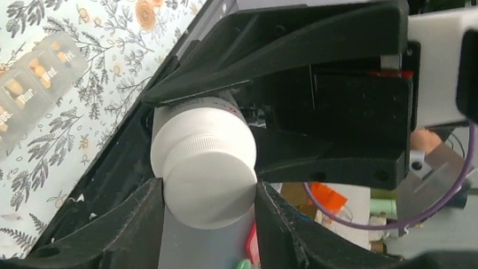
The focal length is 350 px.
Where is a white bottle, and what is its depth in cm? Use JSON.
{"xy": [203, 146], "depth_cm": 13.6}
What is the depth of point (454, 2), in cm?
20.0
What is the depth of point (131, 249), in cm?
9.0
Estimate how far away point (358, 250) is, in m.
0.075
